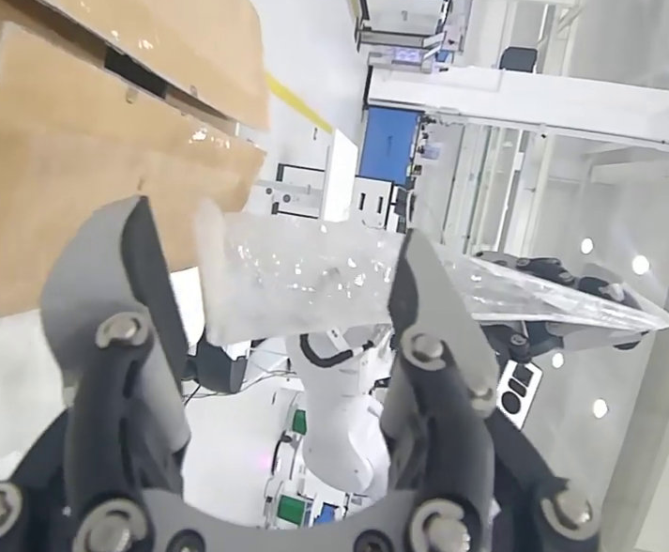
The range from the camera to pixel (465, 165) is 7.50 m.
Pixel (311, 23) is at a depth of 3.22 m.
The camera sees pixel (314, 18) at a depth of 3.29 m.
